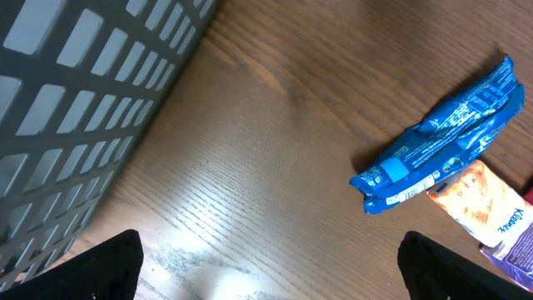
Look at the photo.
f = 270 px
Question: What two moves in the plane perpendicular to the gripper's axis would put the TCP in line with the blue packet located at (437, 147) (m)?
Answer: The alignment correction needed for the blue packet located at (437, 147) in the end effector's frame is 0.161 m right and 0.037 m down.

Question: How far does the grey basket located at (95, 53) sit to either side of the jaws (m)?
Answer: Roughly 0.085 m left for the grey basket located at (95, 53).

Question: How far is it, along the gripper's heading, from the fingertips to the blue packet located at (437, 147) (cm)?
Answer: Still 16.0 cm.

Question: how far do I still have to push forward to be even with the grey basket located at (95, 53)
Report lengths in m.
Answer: The grey basket located at (95, 53): 0.069 m.

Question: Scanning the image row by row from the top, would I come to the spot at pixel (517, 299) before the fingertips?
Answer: No.

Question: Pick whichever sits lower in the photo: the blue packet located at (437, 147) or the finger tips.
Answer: In the photo, the finger tips appear lower than the blue packet located at (437, 147).

